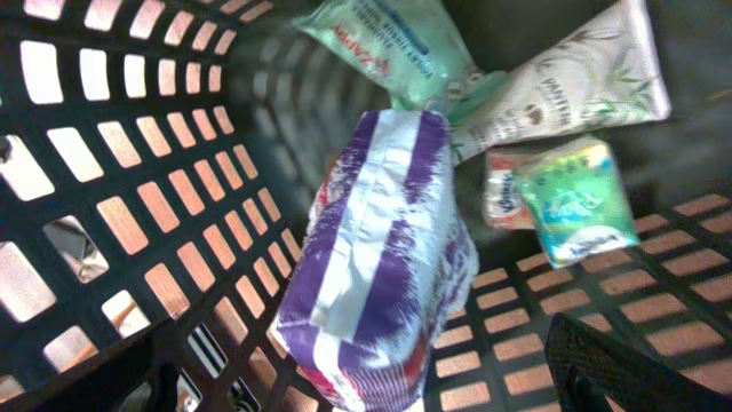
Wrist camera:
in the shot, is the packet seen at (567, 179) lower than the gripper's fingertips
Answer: No.
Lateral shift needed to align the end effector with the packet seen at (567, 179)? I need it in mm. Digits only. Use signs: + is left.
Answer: -119
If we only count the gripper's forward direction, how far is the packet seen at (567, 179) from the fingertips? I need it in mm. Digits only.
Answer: 133
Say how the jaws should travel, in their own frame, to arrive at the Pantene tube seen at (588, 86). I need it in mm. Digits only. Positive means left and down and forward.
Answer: [-128, -41, 151]
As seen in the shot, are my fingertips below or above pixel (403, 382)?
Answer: Above.
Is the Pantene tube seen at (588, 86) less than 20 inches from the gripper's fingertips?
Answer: Yes.
